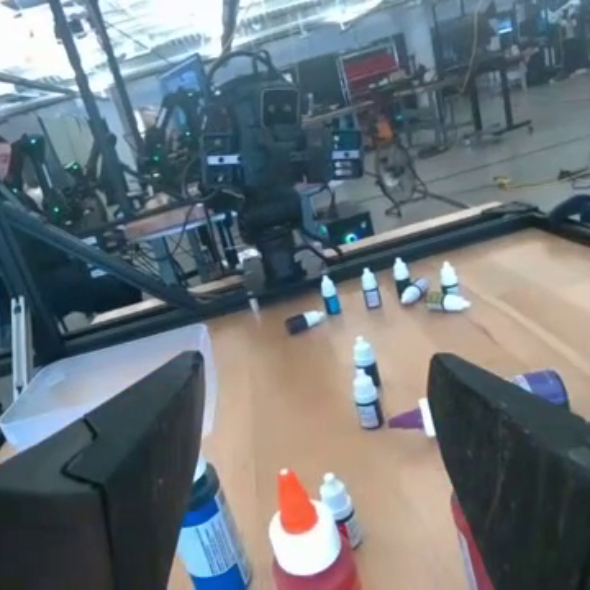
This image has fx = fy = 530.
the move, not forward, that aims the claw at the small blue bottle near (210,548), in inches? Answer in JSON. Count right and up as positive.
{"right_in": -1.8, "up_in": -6.9}
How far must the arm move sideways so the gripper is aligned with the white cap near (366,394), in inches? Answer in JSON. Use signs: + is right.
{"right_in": 2.4}
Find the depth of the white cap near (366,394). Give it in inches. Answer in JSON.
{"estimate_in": 16.1}
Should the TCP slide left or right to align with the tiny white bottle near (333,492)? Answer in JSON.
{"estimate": "right"}
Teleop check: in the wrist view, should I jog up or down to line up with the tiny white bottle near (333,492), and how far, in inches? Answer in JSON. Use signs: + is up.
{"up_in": -6.3}
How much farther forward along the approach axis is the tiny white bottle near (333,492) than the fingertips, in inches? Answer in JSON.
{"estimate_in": 5.8}
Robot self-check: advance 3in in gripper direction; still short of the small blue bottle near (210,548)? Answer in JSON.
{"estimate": true}
